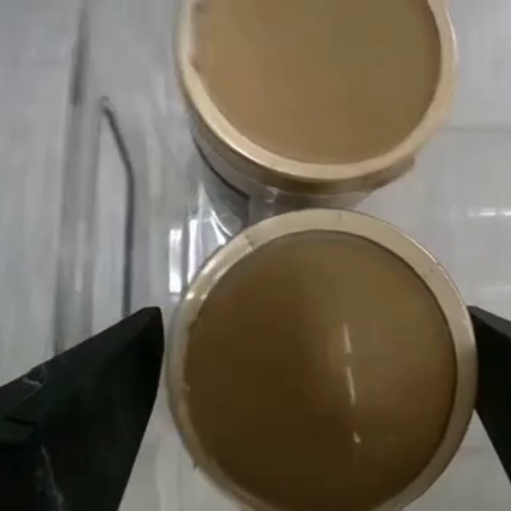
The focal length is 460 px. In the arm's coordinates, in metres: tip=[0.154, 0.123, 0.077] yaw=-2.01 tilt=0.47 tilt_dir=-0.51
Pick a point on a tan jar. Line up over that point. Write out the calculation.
Tan jar: pixel (318, 354)
Where the gripper would land: (320, 333)
Offset right in the picture ≈ -0.003 m
Offset up in the picture ≈ -0.003 m
Picture right, in the arm's axes = (cos(yaw), sin(yaw)) = (cos(-2.01), sin(-2.01)) = (-0.425, -0.905)
Picture up, in the arm's axes = (-sin(yaw), cos(yaw)) = (0.905, -0.425)
Move = offset right × picture right + offset up × picture up = -0.003 × (-0.425, -0.905) + (-0.003) × (0.905, -0.425) = (-0.001, 0.004) m
Goal = tip + move = (0.154, 0.123) + (-0.001, 0.004) = (0.153, 0.127) m
Length of the move = √((-0.001)² + 0.004²) = 0.004 m
Lined up to begin with (within 0.02 m)? 0.004 < 0.02, so yes
